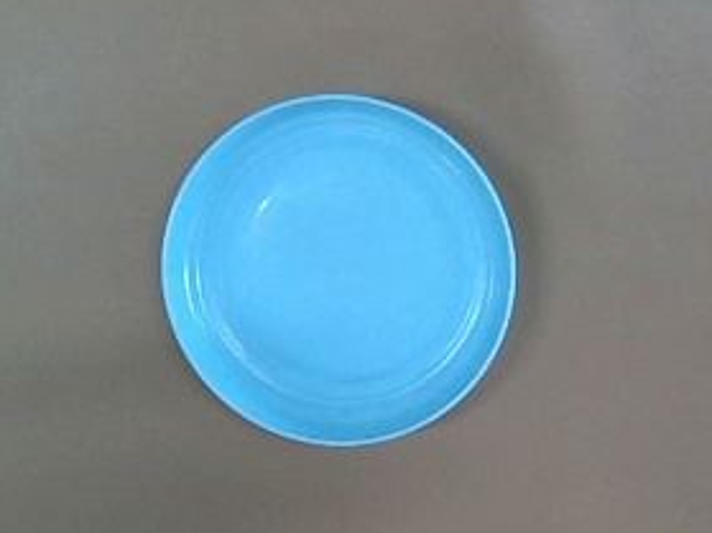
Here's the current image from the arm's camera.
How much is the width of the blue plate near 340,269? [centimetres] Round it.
20 centimetres
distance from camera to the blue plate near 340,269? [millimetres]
571 millimetres
